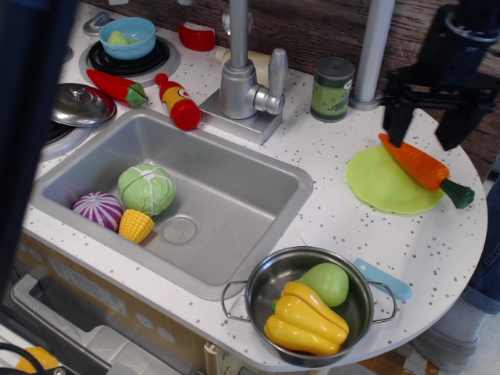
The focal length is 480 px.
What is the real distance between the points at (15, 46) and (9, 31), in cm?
0.4
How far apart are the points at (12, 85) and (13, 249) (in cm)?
6.1
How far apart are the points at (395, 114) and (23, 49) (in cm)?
31.1
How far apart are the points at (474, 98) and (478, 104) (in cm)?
0.8
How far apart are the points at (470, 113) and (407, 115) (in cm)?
5.3
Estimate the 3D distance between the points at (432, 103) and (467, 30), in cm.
6.7
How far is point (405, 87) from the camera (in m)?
0.379
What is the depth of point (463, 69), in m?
0.360
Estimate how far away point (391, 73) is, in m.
0.369
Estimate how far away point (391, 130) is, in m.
0.396
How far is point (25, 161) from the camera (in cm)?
14.9
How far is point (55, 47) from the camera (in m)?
0.136
